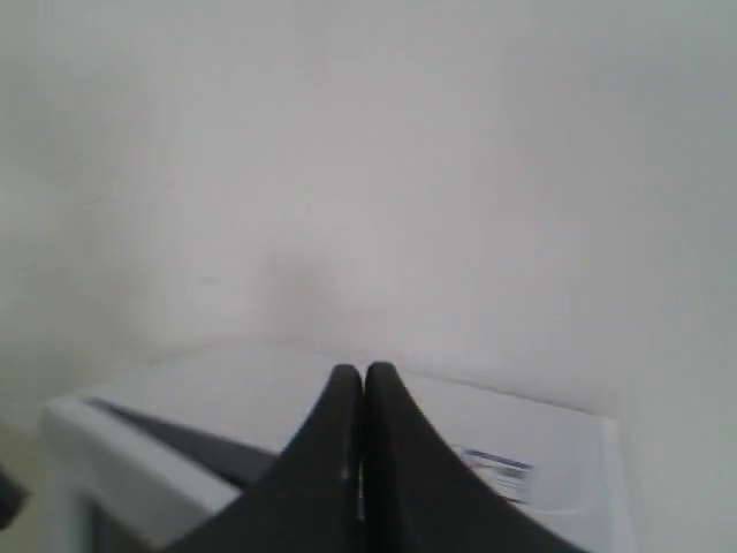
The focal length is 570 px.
does pixel (661, 414) exceed 130 cm in distance from the camera
=> no
Estimate the real-world distance between pixel (547, 479) and pixel (666, 28).
=> 41.8 cm
How far does pixel (317, 173) sit from pixel (526, 535)?
=> 65.0 cm
Is pixel (666, 28) set back farther from the camera than pixel (547, 479)?
=> yes
